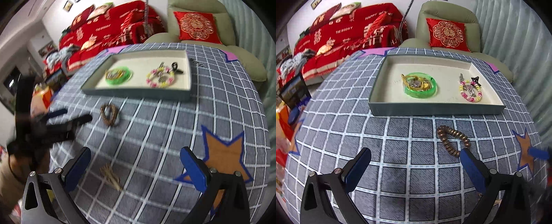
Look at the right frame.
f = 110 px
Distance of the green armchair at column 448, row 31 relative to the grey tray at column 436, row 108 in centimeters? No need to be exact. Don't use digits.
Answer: one hundred two centimetres
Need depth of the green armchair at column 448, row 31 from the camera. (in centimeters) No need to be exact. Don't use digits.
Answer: seventy-three centimetres
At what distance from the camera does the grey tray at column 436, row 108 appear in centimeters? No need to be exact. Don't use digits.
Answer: seventeen centimetres
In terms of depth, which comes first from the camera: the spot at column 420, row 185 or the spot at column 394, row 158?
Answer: the spot at column 420, row 185
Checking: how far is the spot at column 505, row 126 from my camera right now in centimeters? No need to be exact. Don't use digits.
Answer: nineteen centimetres
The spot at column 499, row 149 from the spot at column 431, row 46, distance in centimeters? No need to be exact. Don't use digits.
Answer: ninety-eight centimetres
